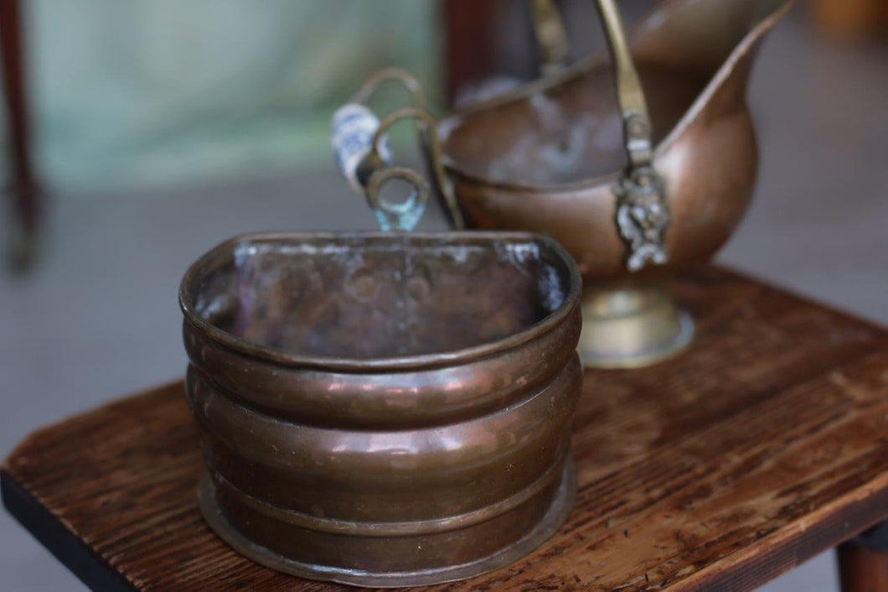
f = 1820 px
The brass pedestal base near (632, 327) and the copper pot near (385, 399): distance (inches)? A rough figure will do. Answer in JSON. Answer: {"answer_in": 13}
Am I right that the brass pedestal base near (632, 327) is closer to the camera than the pot rim near (395, 359), or not? Answer in JSON. Answer: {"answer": false}
Guess how far the copper pot near (385, 399) is from the lens. Answer in inches. A rough figure will do. Answer in JSON. Answer: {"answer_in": 34}
Not the pixel distance, the real one: how far is the metal ring near (402, 209) from the pot rim near (395, 359) (inches)? A rough figure will do. Answer in JSON. Answer: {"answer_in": 8}
Now find how far the surface at (152, 500) is from the surface at (436, 285). Answer in inches. A rough figure will do. Answer in JSON. Answer: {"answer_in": 8}
So how far away from us is the metal ring near (402, 209) in this picture (inches)? A rough figure will do. Answer in JSON. Answer: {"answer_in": 42}
Q: distance between the surface at (160, 399) and the surface at (611, 249) (inches)? A rough figure will do. Answer in JSON. Answer: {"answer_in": 12}
